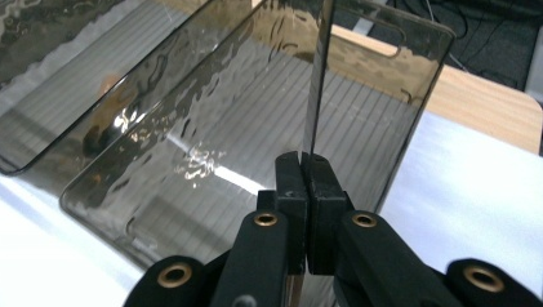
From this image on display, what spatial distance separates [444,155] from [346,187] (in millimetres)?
97

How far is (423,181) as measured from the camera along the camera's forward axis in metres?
0.238

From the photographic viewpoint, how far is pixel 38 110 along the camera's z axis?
27.5 cm

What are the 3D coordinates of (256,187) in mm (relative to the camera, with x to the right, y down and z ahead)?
(-13, 29, 237)

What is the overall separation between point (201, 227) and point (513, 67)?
154.4 centimetres

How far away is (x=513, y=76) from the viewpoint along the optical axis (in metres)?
1.188

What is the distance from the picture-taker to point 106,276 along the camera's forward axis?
20.4 centimetres

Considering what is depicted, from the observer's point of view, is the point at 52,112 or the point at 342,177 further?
the point at 52,112

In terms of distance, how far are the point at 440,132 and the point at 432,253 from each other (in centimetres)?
11.4

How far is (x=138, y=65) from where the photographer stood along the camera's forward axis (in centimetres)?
20.1

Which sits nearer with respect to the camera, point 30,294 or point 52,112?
point 30,294

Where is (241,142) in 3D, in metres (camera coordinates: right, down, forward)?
(-0.027, -0.010, 0.257)

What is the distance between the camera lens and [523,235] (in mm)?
216

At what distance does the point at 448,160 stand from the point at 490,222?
0.058 m

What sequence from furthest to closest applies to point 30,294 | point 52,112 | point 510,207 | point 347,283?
point 52,112
point 510,207
point 30,294
point 347,283

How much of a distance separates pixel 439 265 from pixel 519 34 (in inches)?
64.10

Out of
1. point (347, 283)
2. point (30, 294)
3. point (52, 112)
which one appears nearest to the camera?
point (347, 283)

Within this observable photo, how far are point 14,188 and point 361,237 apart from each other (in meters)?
0.295

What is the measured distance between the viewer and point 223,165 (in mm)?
246

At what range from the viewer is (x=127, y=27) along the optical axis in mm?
331

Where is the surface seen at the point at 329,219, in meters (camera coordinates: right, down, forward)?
(0.016, 0.019, 0.078)

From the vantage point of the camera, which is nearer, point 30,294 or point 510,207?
point 30,294

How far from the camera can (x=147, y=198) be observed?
227mm
